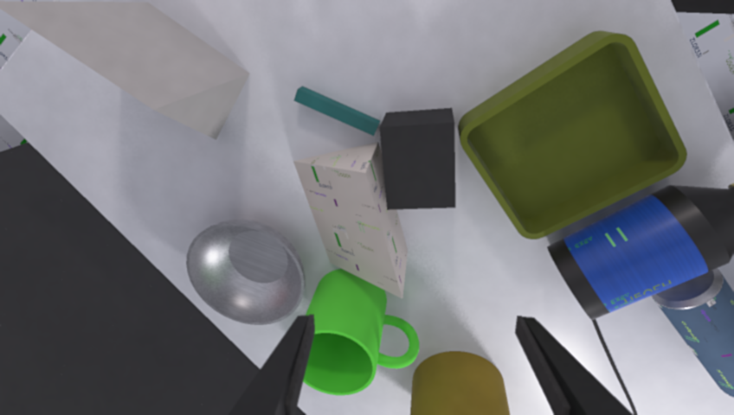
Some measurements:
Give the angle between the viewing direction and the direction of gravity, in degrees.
27 deg
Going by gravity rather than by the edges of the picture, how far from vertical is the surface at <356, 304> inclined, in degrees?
0 deg
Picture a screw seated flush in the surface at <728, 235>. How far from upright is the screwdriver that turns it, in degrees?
37 deg
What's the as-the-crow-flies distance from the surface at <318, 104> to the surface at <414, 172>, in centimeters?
9.9 cm
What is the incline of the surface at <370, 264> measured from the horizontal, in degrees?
43 deg
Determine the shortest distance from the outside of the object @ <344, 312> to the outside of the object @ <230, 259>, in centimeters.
0.9 cm
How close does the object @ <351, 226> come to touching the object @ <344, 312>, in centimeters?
0.9 cm
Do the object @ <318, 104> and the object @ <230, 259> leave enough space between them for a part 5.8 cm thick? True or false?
True
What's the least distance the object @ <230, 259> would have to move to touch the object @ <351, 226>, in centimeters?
2.8 cm
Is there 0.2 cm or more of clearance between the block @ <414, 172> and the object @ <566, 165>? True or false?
True
